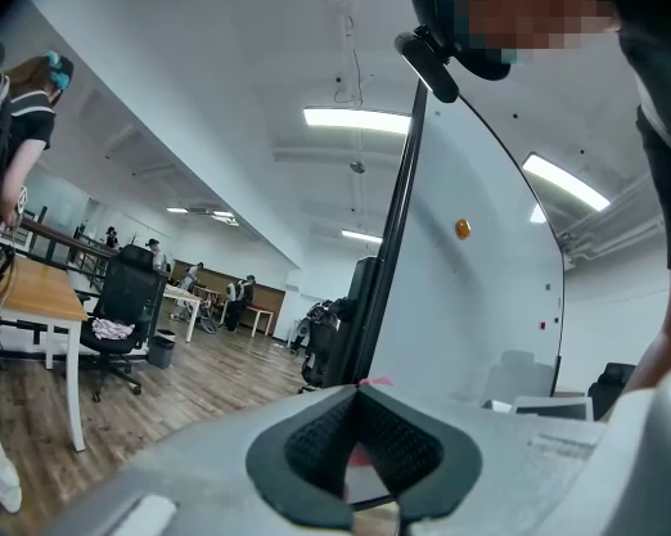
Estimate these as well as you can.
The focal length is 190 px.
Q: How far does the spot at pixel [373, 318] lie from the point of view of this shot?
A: That's 18.7 cm.
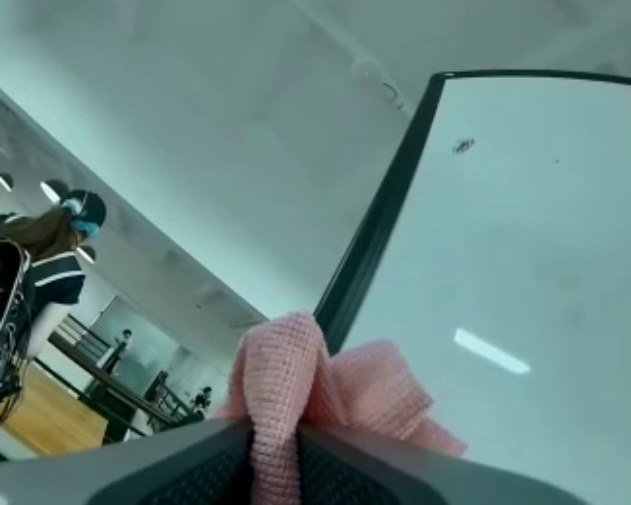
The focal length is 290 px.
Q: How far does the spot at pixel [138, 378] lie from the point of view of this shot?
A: That's 640.5 cm.
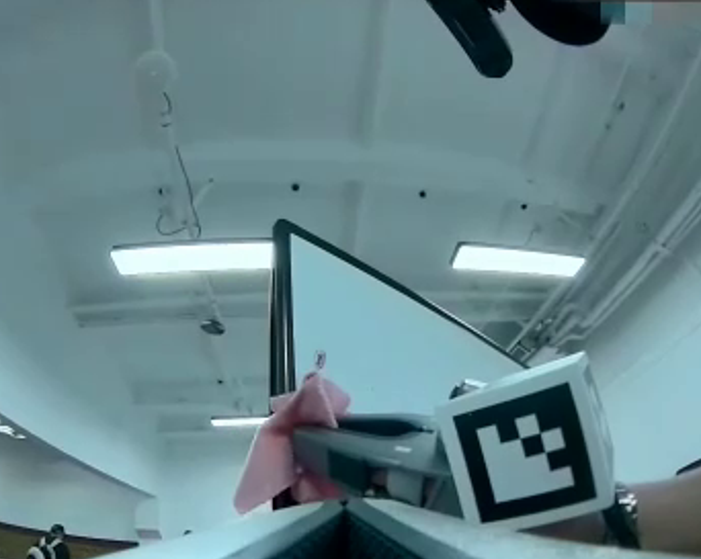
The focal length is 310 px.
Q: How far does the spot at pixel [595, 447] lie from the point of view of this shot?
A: That's 9.5 cm.
